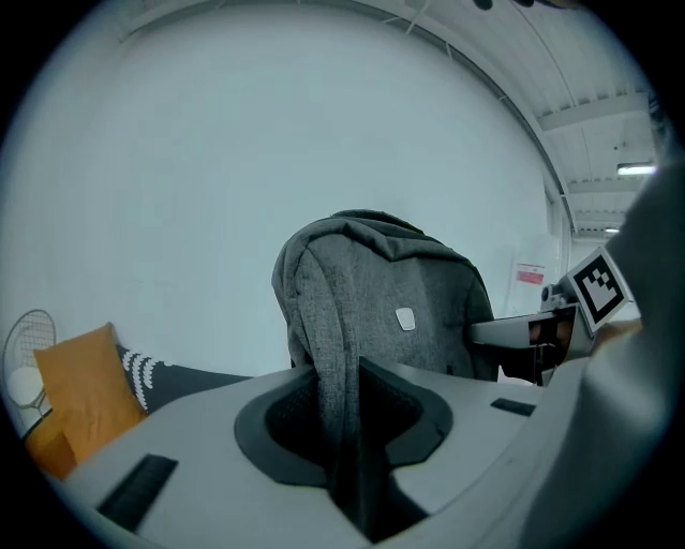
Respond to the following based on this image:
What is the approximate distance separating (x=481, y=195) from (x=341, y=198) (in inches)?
29.35

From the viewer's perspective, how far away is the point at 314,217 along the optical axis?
44.4cm

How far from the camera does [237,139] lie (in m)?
0.349

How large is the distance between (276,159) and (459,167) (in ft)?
2.502

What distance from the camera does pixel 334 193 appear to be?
1.476ft

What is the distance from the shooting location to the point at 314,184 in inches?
16.98

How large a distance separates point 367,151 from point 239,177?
1.322 ft

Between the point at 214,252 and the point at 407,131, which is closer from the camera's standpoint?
the point at 214,252

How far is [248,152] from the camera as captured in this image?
14.40 inches

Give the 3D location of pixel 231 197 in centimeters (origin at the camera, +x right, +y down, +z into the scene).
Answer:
(-31.0, -21.4, 37.5)

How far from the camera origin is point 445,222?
0.567m

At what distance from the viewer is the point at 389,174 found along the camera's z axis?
485 millimetres

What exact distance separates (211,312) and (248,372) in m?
0.230

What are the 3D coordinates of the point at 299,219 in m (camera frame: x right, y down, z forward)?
(-0.120, -0.155, 0.434)

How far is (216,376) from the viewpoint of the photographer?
40.3cm

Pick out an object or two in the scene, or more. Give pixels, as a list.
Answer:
- backpack (397, 305)

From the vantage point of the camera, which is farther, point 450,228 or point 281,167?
point 450,228

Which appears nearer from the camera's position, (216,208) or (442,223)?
(216,208)
